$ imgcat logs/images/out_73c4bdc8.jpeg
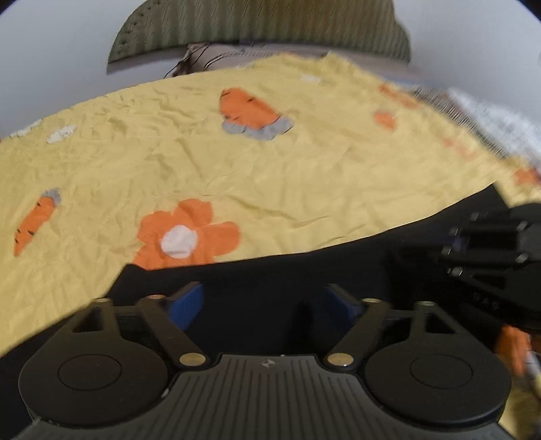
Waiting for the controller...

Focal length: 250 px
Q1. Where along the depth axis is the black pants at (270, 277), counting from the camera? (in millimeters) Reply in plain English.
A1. Maybe 178 mm.

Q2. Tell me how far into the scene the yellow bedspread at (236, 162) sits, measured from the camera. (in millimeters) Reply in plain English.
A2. Roughly 281 mm.

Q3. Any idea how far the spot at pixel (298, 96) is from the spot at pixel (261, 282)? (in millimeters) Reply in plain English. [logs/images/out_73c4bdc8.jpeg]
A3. Straight line: 399 mm.

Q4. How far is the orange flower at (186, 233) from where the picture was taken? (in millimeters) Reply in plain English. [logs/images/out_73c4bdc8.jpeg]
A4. Looks like 210 mm.

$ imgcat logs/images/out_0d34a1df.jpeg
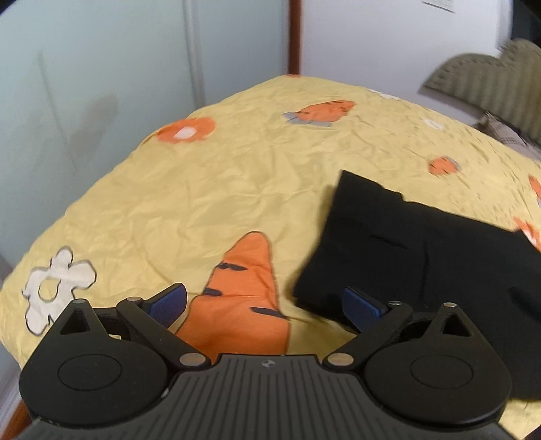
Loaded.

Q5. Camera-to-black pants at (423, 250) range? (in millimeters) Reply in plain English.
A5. Somewhere near 214 mm.

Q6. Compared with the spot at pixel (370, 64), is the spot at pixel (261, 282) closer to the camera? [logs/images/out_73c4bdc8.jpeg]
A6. Yes.

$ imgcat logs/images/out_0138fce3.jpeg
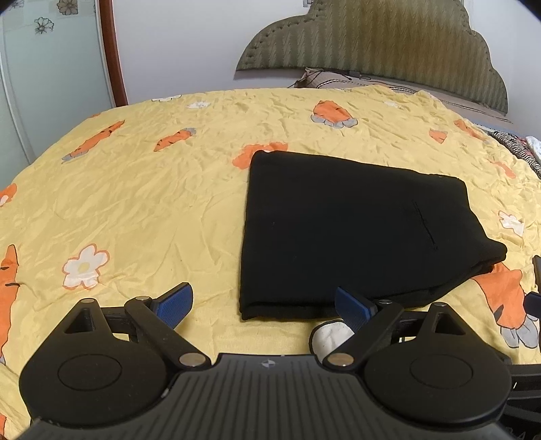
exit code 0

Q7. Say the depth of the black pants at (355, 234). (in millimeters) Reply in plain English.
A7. Close to 219 mm.

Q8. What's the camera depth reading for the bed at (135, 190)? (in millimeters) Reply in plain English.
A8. The bed at (135, 190) sits about 316 mm away.

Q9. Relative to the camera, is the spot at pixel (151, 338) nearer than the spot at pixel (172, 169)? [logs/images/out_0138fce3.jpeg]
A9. Yes.

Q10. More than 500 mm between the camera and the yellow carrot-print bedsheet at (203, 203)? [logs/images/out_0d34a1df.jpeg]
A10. No.

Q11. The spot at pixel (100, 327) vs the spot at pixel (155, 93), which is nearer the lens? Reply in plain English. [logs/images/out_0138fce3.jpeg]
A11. The spot at pixel (100, 327) is in front.

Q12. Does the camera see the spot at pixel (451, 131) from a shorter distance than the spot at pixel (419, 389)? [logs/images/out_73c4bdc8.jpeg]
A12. No.

